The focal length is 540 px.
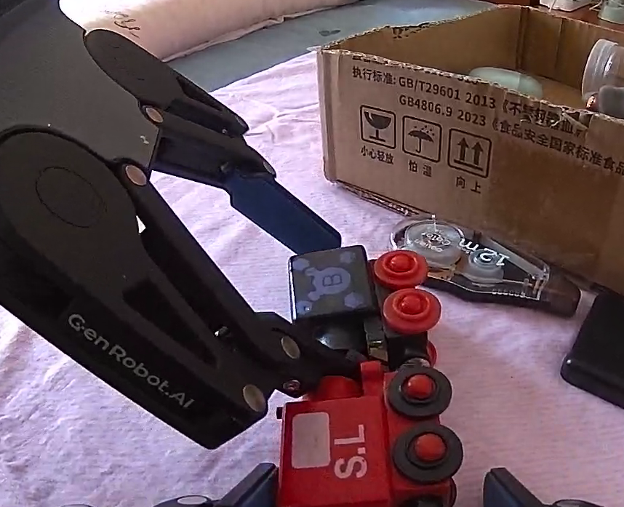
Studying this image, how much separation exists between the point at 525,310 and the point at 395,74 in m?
0.118

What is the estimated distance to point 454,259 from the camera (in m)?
0.227

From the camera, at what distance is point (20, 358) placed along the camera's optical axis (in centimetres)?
21.3

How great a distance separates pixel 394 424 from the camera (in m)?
0.135

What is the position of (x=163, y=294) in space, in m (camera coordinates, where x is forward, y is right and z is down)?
(0.114, -0.032, 0.008)

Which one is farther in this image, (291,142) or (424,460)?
(291,142)

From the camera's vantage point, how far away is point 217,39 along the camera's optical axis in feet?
2.772

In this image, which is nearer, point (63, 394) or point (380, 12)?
point (63, 394)

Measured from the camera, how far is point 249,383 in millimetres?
124

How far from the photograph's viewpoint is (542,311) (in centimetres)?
21.1

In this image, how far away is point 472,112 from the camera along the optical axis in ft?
0.710

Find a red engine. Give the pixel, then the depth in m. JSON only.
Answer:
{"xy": [345, 465], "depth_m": 0.124}

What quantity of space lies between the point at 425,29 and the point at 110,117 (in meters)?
0.233

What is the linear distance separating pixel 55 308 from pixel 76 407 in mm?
112

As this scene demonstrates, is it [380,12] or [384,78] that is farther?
[380,12]

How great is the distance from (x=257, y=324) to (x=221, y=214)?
15.7 centimetres

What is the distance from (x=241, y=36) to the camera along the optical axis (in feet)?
2.863

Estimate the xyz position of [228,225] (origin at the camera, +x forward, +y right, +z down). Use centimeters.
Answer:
(27.6, -4.3, -1.5)
